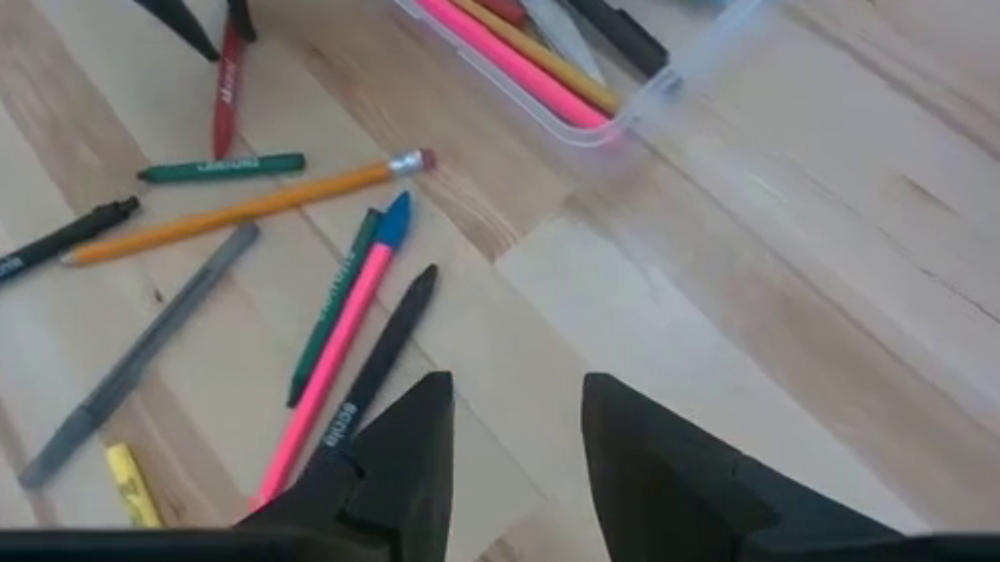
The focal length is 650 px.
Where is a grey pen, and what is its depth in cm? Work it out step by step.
Position in the image: (94, 410)
Edges: (25, 488), (255, 227)
Size in pixels = sqrt((255 - 25)**2 + (488 - 227)**2) = 348 px
Real size ~ 15.4 cm
Distance from the camera = focal length * real size / size in pixels = 650 * 15.4 / 348 = 28.8 cm
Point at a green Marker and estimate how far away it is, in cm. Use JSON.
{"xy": [364, 239], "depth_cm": 27.2}
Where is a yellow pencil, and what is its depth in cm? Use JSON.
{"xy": [130, 483], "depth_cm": 26.4}
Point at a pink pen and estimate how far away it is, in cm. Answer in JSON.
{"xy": [571, 110], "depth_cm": 26.1}
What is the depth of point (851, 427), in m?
0.217
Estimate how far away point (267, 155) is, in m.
0.301
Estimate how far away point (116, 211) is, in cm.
30.8
